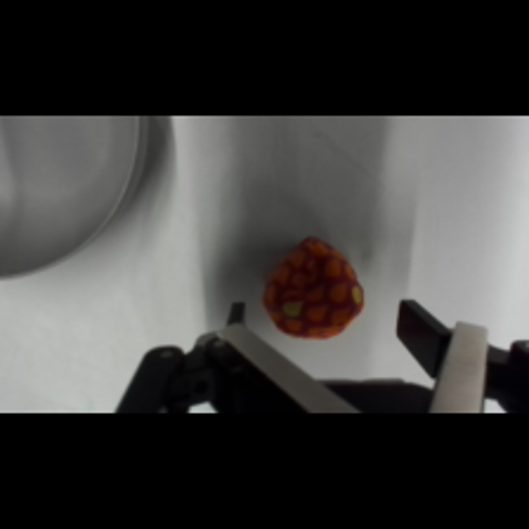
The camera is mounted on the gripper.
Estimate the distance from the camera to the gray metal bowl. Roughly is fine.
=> 20 cm
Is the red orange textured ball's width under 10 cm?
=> yep
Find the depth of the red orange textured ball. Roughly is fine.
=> 17 cm
